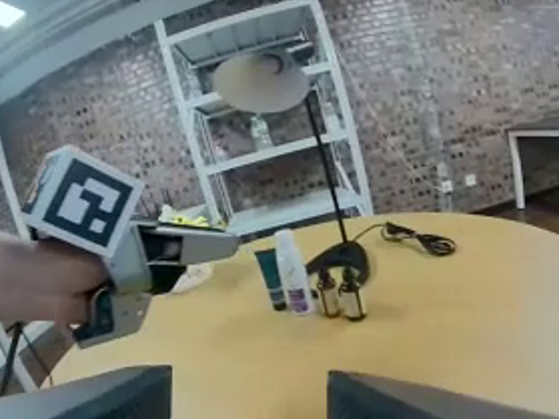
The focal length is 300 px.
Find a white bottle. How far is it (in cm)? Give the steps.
Position in the image: (295, 283)
Edge pixels: (283, 229), (302, 313)
Size in the image = sqrt((302 - 283)^2 + (313 - 229)^2) = 86 px
Real size: about 14.3 cm
Depth = focal length * real size / size in the image = 300 * 14.3 / 86 = 49.9 cm
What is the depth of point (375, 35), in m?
2.16
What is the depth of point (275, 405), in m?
0.31
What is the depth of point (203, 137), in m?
2.35
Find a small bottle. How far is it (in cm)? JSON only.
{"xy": [349, 295], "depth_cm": 41.3}
